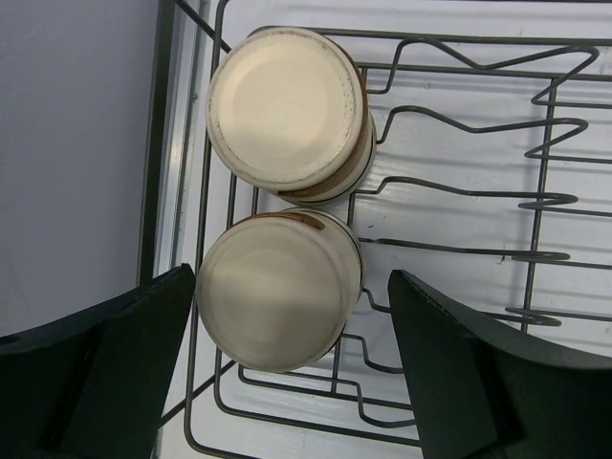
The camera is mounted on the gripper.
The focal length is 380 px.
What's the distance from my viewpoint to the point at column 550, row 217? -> I'd estimate 0.238 m.
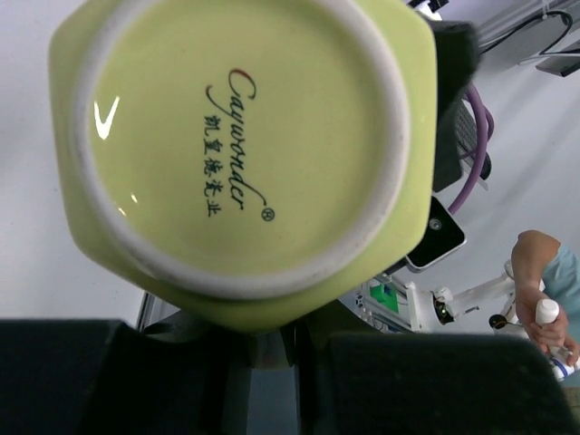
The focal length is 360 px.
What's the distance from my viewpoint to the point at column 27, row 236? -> I'd estimate 0.366 m.
